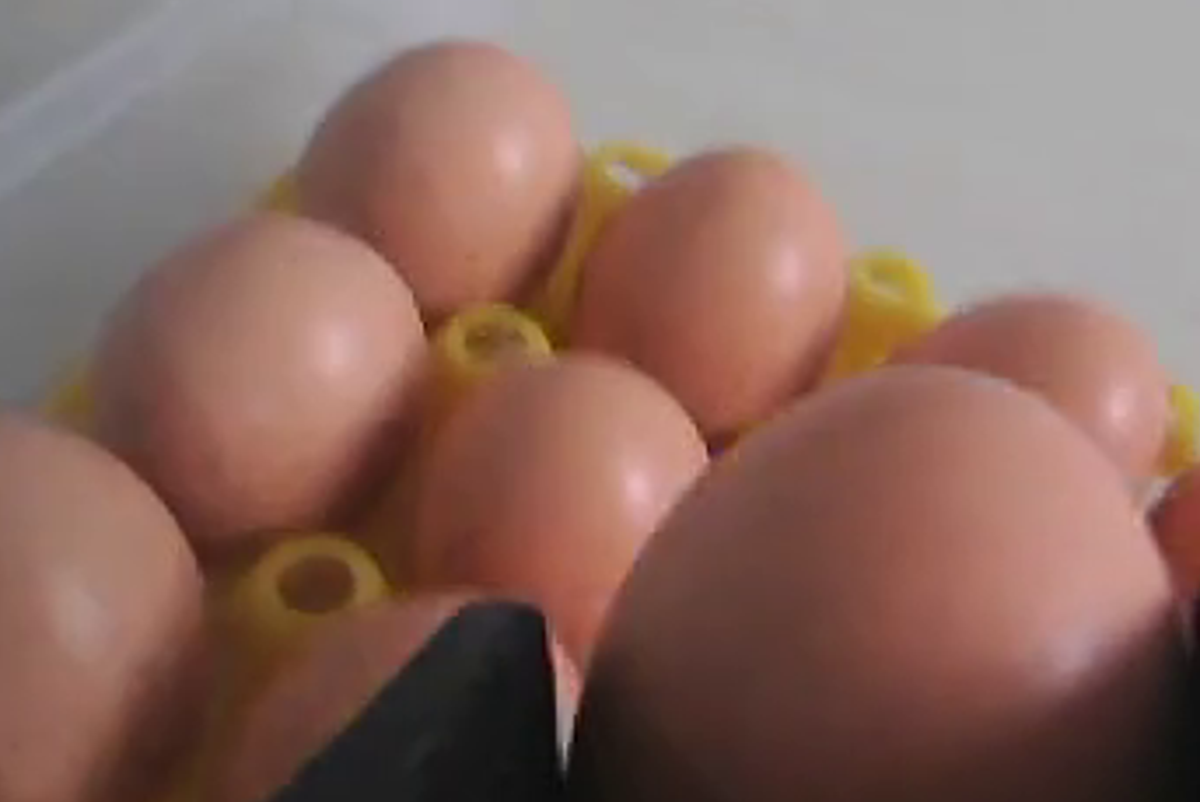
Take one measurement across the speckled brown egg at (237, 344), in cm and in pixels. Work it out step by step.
Real span ≈ 3.9 cm
Endpoints: (163, 264), (369, 485)
Span in pixels = √((369 − 163)² + (485 − 264)²) = 302 px
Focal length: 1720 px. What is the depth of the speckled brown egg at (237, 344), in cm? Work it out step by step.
Distance = focal length × real span ÷ span in pixels = 1720 × 3.9 ÷ 302 = 22.2 cm
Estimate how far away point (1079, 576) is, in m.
0.107
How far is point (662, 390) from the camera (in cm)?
23.1
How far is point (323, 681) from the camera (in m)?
0.193
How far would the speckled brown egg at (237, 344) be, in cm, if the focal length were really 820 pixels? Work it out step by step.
Distance = focal length × real span ÷ span in pixels = 820 × 3.9 ÷ 302 = 10.6 cm
